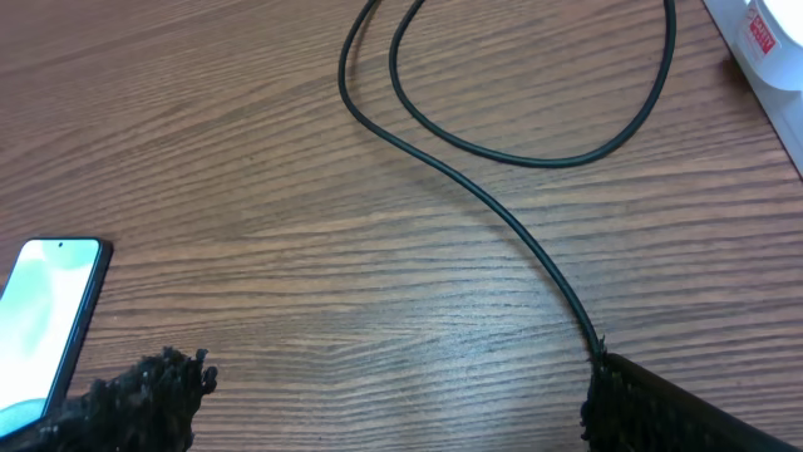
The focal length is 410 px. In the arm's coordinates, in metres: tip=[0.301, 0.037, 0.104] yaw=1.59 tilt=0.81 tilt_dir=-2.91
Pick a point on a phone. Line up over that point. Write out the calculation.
Phone: pixel (52, 290)
Where the gripper would land: (448, 376)
Gap right in the image: about -0.261 m
Gap up in the image: about 0.051 m
Image right, in the arm's axes = (cos(yaw), sin(yaw)) = (cos(1.59), sin(1.59)) = (-0.019, 1.000)
Image up, in the arm's axes = (-sin(yaw), cos(yaw)) = (-1.000, -0.019)
Move = gap right * image right + gap up * image up = -0.261 * (-0.019, 1.000) + 0.051 * (-1.000, -0.019) = (-0.046, -0.262) m
New position = tip + move = (0.301, 0.037) + (-0.046, -0.262) = (0.255, -0.225) m
Distance to move = sqrt((-0.046)^2 + (-0.262)^2) = 0.266 m
Lined up before moving (within 0.02 m)? 0.266 >= 0.02, so no
